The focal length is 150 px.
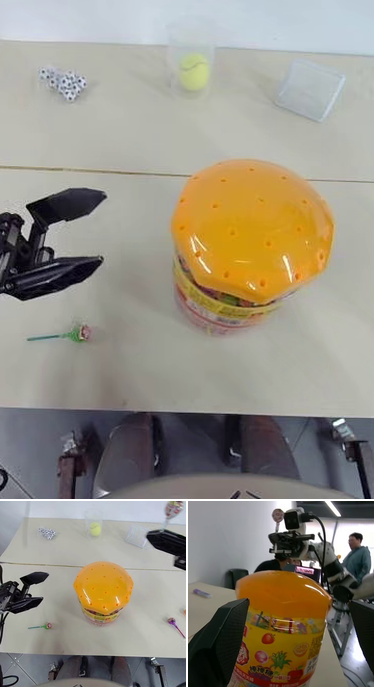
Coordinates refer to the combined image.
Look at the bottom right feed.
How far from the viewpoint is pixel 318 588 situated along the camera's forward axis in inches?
7.46

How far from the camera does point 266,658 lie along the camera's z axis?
170mm

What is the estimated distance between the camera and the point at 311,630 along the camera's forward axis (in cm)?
17.1

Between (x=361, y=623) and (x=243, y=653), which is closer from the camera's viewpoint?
(x=361, y=623)

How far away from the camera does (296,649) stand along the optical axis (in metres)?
0.17

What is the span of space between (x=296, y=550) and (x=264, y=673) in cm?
28.1

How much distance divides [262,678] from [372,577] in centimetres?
37.3

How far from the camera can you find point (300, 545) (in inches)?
14.54

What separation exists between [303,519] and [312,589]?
9.77 inches

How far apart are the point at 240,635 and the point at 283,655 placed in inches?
3.76

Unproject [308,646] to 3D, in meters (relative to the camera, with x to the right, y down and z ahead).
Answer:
(0.031, 0.061, 0.173)

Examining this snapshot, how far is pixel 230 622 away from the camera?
0.233 ft

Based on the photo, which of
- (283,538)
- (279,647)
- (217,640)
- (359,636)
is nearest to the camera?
(217,640)

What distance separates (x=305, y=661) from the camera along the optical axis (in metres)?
0.18

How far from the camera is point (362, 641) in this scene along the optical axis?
8.0 centimetres

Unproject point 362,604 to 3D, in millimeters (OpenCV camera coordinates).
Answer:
(47, 6, 86)

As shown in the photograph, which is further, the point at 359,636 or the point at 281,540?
the point at 281,540

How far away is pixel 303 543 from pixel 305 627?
263 mm

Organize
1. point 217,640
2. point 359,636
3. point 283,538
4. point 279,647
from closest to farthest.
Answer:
point 217,640 → point 359,636 → point 279,647 → point 283,538

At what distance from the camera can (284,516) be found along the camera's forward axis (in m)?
0.36

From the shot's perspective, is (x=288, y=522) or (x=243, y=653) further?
(x=288, y=522)

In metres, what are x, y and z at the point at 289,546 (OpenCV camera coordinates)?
(0.021, -0.111, 0.359)

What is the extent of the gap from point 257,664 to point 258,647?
2.0 cm
